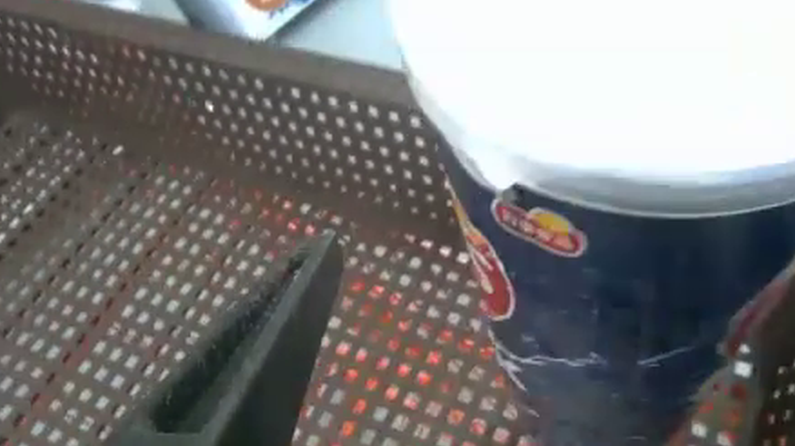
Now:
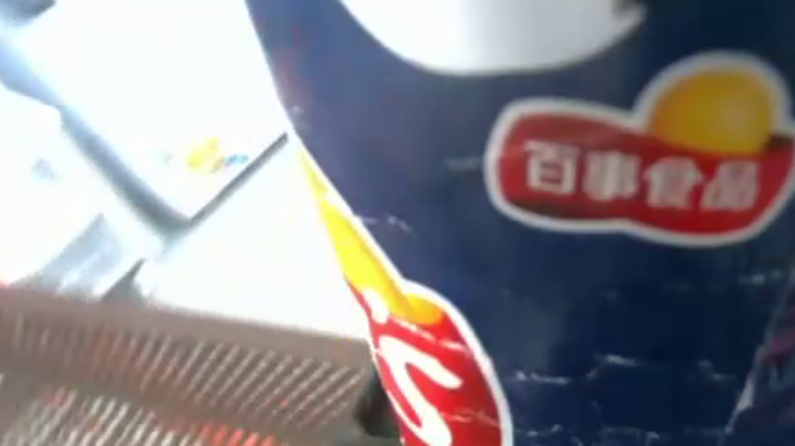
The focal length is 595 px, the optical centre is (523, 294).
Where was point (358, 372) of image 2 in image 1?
hidden
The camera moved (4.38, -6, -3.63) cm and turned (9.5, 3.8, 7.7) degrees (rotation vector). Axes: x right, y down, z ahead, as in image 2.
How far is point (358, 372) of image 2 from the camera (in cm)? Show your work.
Match in image 1: hidden, so can't triangulate
Depth ≈ 29.4 cm
